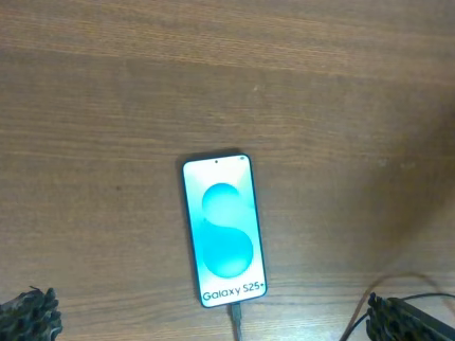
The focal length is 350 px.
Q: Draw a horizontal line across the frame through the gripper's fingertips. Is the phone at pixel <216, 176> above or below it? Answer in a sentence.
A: In the frame, the phone at pixel <216, 176> is above the gripper's fingertips.
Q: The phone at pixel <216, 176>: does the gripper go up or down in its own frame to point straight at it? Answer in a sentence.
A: In the gripper's frame, the vertical direction toward the phone at pixel <216, 176> is down.
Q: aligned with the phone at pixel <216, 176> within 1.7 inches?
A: No.
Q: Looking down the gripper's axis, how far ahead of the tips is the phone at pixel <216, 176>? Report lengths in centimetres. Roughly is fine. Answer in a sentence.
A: In the pointing direction, the distance still to close between the jaws and the phone at pixel <216, 176> is 26 centimetres.
